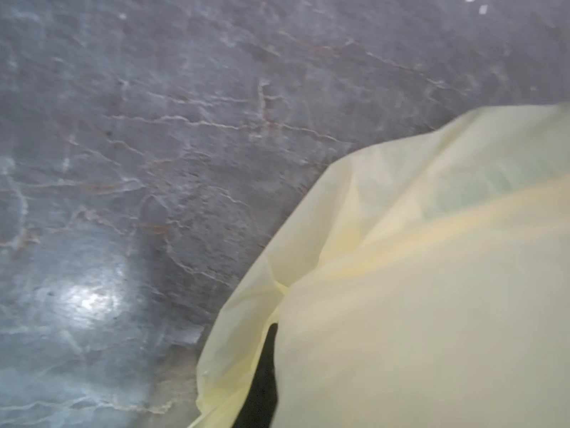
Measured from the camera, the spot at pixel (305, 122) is 10.7 centimeters away.
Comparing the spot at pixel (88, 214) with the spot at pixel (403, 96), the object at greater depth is the spot at pixel (403, 96).
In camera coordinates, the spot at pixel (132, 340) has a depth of 9.4 centimeters.
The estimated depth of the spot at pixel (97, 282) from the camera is 8.6 centimeters.
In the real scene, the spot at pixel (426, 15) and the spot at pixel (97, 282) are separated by 19.0 centimeters, point to point.
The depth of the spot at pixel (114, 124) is 8.1 centimeters.
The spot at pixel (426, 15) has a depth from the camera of 12.3 centimeters.
